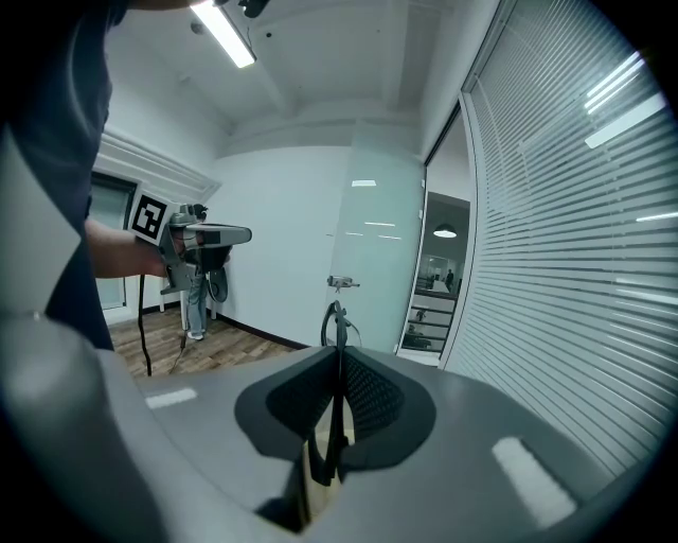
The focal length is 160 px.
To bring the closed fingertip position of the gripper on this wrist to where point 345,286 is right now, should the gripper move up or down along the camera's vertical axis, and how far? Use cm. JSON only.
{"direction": "down", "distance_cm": 7.6}

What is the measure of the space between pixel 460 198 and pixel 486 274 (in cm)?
157.3

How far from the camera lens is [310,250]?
5.636 ft

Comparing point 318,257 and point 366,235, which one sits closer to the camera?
point 366,235

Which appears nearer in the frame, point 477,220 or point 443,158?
point 477,220

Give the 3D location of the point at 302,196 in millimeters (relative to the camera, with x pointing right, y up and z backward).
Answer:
(-444, 823, -1704)

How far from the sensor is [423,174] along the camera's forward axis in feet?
4.657

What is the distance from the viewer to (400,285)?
1.449 metres

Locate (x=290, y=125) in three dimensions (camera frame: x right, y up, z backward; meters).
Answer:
(-0.706, 1.996, -1.729)

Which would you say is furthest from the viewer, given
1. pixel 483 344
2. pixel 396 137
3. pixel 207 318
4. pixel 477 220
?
pixel 207 318

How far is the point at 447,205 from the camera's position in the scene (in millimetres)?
1810

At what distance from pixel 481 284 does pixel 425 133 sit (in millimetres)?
1701

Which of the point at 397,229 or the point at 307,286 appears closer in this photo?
the point at 397,229

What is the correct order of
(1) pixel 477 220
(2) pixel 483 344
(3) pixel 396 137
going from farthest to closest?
(3) pixel 396 137, (1) pixel 477 220, (2) pixel 483 344

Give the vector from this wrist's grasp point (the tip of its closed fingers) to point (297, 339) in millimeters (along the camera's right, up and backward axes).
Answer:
(-529, -803, -1697)

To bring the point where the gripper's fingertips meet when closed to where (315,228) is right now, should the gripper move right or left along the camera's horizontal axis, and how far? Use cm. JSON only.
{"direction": "left", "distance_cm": 28.0}

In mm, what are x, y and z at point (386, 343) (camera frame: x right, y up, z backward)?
(444, -738, -1480)

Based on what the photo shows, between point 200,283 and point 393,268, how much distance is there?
6.783 ft

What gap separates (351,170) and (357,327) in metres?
1.220

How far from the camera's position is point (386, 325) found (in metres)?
1.432

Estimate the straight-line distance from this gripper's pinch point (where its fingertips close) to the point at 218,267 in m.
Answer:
0.280

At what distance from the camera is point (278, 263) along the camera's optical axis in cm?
178.4

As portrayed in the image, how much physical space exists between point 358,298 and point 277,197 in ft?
4.943

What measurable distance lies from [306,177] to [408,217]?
1218 millimetres

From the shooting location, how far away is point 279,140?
1.751 meters

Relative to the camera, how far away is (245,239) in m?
0.248

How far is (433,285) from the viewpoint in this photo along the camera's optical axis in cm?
184.7
